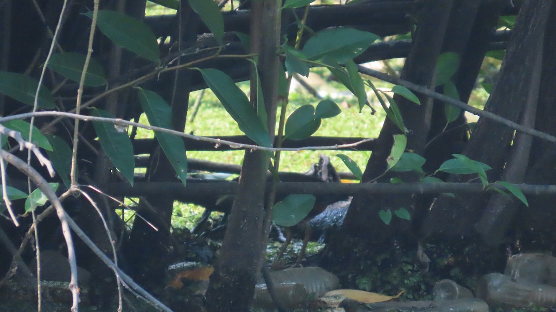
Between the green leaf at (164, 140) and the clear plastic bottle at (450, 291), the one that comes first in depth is the green leaf.
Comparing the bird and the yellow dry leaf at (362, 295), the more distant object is the bird.
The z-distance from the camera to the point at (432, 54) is 1.4 m.
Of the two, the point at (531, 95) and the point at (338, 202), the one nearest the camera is the point at (531, 95).
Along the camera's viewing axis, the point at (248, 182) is 1.2 m out.
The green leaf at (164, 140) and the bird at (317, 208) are 0.7 m apart.
